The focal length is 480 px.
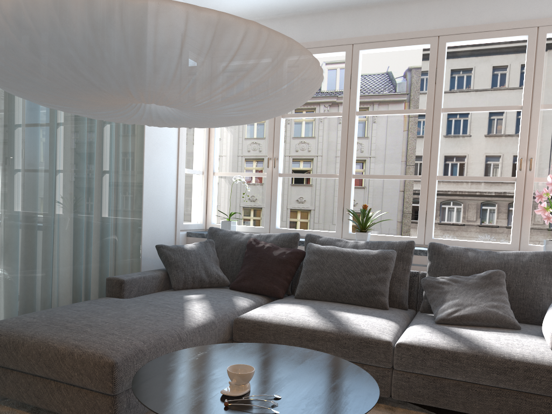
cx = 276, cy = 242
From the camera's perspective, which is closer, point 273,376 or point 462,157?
point 273,376

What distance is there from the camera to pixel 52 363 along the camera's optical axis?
82.7 inches

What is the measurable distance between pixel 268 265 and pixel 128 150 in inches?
54.3

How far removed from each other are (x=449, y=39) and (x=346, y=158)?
3.93ft

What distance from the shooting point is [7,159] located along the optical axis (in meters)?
2.71

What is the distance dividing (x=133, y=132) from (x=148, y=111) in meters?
1.60

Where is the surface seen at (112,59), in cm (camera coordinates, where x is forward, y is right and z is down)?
(146, -50, -56)

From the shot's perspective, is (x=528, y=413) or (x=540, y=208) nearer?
(x=528, y=413)

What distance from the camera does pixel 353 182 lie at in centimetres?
3773

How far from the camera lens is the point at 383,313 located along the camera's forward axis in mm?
3013

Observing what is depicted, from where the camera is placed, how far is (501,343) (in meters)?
2.44

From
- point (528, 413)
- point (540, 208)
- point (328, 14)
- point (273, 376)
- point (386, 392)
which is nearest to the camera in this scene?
point (273, 376)

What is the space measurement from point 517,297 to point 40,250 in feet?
9.73

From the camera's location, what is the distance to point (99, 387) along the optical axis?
201 centimetres

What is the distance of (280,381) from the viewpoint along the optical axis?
1644 mm

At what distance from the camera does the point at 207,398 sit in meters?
1.47

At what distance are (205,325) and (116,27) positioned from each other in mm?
1681

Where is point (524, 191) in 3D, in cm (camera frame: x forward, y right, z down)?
(357, 186, -39)

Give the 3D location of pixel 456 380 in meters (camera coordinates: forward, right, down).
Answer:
(2.39, 0.91, 0.69)

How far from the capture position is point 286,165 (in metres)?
64.0

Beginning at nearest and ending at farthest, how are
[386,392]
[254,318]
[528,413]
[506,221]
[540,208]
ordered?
[528,413]
[386,392]
[254,318]
[540,208]
[506,221]

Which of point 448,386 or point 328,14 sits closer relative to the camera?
point 448,386

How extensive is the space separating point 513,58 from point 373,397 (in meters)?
59.0
